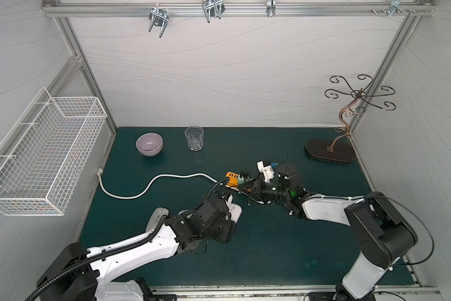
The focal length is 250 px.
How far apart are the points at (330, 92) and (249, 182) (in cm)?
44.1
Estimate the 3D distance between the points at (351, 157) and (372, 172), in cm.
12.8
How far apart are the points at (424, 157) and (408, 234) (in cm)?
47.2
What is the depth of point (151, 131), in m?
1.134
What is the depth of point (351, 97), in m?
0.909
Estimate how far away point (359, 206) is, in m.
0.514
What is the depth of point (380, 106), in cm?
84.8
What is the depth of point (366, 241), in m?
0.497
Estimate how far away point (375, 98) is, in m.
1.100
